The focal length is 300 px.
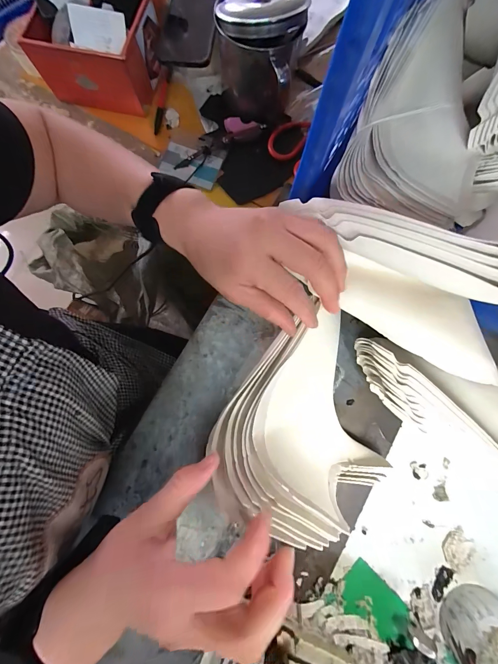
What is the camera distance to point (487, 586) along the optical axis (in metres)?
0.33

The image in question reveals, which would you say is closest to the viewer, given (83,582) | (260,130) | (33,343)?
(33,343)

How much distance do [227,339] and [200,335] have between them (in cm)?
3.2

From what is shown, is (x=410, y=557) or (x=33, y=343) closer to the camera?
(x=33, y=343)

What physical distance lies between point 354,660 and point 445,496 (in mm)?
174

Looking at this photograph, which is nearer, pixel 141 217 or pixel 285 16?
pixel 141 217

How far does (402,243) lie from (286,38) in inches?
12.41

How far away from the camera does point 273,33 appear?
32.0 centimetres

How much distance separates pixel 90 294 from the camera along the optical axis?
52.1cm

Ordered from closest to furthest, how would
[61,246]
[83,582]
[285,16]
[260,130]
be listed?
1. [83,582]
2. [285,16]
3. [260,130]
4. [61,246]

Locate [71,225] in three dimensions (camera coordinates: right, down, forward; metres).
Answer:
(-0.380, -0.236, 0.616)

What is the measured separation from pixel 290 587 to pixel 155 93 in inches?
24.66

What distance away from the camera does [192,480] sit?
215mm

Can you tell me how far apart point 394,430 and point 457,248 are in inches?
8.46

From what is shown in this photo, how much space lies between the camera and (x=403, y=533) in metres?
0.34

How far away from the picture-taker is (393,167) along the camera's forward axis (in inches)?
9.69

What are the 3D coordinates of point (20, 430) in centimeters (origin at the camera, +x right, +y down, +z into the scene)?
(-13.8, 5.6, 18.7)

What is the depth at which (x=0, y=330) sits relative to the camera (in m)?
0.18

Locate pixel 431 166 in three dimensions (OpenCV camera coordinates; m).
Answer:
(0.164, -0.152, 0.254)

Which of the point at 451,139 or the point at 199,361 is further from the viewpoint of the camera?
the point at 199,361

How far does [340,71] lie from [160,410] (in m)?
0.35

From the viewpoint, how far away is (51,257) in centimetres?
54.8

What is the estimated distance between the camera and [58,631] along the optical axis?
211 millimetres
